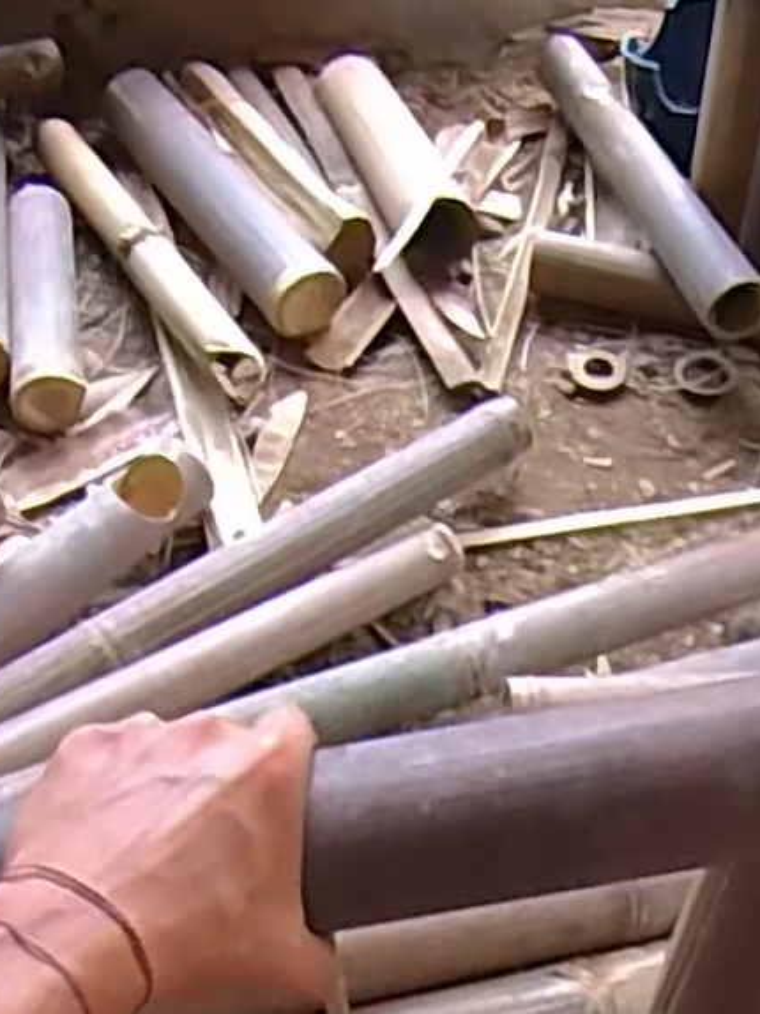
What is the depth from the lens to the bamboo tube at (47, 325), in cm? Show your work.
Opposite edges: (47, 185), (47, 435)
True size parallel to the image plane ~ 25.7 cm
Size in pixels = 435 - 185 = 250 px
Focal length ~ 1240 px
Depth = focal length * true size / size in pixels = 1240 * 25.7 / 250 = 127.5 cm
